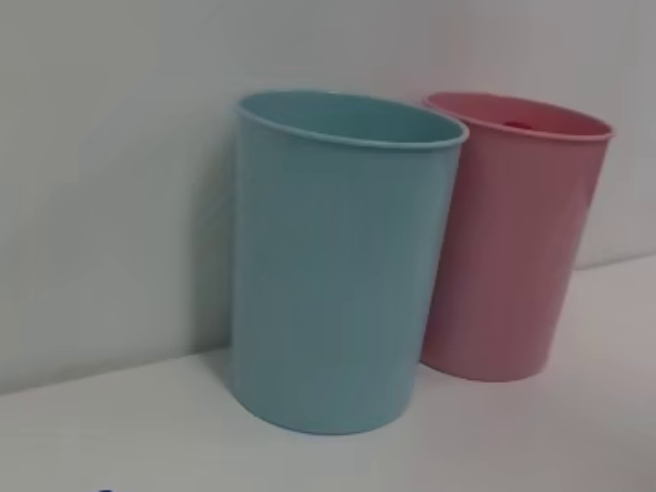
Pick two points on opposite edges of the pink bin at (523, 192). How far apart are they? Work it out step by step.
Physical size ≈ 26.5 cm
Edge pixels: (517, 379), (519, 100)
Size in the image = √((519 − 517)² + (379 − 100)²) = 279 px
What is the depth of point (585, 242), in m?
0.904
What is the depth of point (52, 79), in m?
0.464
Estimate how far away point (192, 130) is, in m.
0.536
